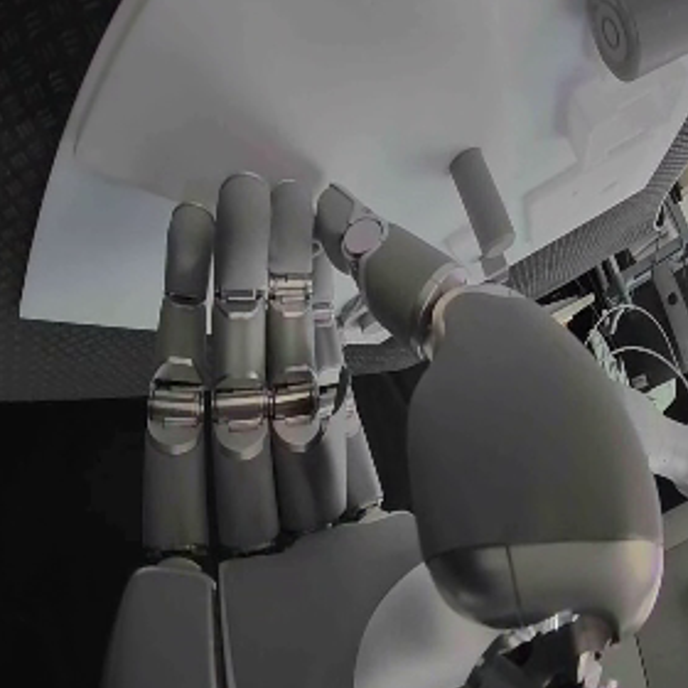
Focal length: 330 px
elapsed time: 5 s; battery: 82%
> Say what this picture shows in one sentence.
A grey robotic hand with jointed fingers reaches toward a pale surface with a small grey cylinder on it.
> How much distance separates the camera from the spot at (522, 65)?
Depth: 9.9 centimeters.
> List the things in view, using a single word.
Hand
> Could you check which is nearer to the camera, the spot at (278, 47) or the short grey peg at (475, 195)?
The spot at (278, 47) is in front.
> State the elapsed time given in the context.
The elapsed time is 5 s.
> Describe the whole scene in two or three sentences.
A grey mechanical hand with metallic joints fills the lower part of the view, its fingers pointing toward a white tabletop. A slim grey cylinder rests on the table, and part of a larger cylindrical object shows at the top right corner. The area around the table is dark, with some pale cables visible on the right.
